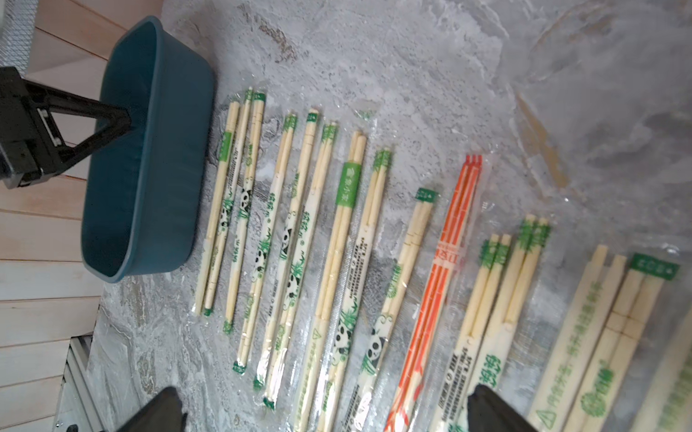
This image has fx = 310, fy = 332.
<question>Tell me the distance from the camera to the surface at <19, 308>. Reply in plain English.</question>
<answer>Approximately 0.464 metres.</answer>
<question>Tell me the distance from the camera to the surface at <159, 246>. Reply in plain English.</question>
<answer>Approximately 0.283 metres.</answer>
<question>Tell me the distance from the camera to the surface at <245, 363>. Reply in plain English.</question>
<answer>Approximately 0.251 metres.</answer>
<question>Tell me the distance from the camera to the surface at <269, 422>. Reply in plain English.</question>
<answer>Approximately 0.228 metres.</answer>
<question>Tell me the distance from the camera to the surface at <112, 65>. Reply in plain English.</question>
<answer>Approximately 0.348 metres.</answer>
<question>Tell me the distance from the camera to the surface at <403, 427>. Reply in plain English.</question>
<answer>Approximately 0.167 metres.</answer>
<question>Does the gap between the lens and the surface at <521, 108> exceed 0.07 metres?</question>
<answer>yes</answer>
